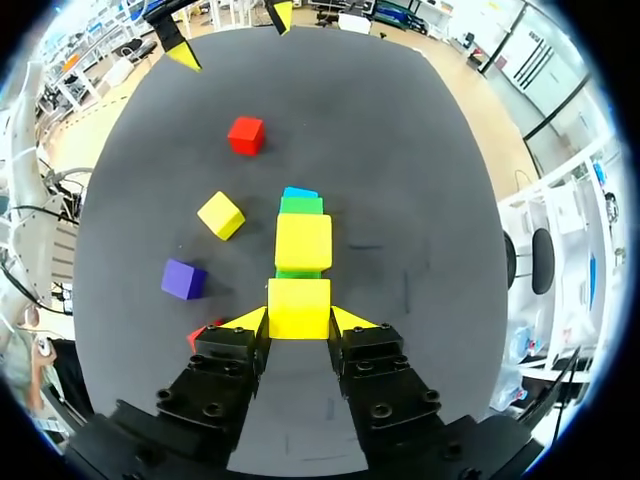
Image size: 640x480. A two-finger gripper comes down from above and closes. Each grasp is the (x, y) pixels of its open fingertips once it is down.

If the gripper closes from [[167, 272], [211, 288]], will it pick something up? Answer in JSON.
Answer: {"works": true}

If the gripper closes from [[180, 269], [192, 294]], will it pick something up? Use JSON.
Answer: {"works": false, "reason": "too_narrow"}

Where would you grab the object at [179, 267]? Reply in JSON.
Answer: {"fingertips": [[157, 293], [225, 264]]}

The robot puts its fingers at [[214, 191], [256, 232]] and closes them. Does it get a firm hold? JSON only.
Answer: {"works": true}

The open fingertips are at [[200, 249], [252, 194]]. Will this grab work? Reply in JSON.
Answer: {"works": true}

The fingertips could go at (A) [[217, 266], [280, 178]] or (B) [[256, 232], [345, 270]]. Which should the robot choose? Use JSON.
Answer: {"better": "B", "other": "misses"}

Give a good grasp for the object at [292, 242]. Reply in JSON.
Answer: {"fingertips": [[263, 250], [340, 251]]}

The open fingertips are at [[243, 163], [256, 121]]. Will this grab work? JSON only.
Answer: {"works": true}

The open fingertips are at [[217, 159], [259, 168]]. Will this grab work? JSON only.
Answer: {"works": false, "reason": "misses"}

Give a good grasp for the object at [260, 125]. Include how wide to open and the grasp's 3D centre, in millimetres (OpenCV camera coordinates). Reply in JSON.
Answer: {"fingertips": [[218, 136], [283, 138]], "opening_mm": 81, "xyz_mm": [-67, -113, 223]}

